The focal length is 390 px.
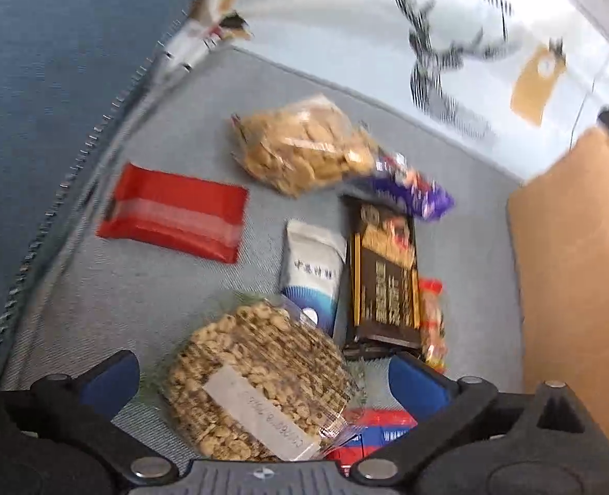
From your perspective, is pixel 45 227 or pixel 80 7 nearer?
pixel 80 7

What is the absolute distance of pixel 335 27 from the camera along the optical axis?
14.96 inches

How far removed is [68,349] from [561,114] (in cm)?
62.9

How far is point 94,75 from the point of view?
0.159 meters

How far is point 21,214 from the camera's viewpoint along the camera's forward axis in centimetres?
12.8

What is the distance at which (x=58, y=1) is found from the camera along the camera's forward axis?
10.9 cm

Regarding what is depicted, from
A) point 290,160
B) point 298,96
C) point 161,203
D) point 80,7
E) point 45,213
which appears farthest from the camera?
point 298,96

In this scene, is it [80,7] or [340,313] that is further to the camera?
[340,313]

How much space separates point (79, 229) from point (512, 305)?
32.8cm

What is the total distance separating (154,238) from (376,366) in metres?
0.149

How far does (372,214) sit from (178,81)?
185mm

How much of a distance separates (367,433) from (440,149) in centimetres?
27.4

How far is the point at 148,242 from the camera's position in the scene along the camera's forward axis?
20.6 centimetres

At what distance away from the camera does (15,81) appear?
99 mm

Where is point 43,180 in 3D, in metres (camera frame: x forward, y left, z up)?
(0.141, 0.115, 0.031)

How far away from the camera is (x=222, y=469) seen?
0.189ft

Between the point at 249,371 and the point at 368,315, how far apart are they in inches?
3.52

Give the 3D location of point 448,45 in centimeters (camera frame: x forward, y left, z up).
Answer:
(39.8, -17.9, 24.4)

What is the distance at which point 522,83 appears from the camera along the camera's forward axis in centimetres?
42.7

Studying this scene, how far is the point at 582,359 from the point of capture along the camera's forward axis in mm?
213

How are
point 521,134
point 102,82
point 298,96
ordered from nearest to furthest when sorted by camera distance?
1. point 102,82
2. point 298,96
3. point 521,134

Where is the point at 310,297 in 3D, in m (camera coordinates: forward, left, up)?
(0.220, -0.004, -0.028)

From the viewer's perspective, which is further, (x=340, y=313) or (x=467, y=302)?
(x=467, y=302)
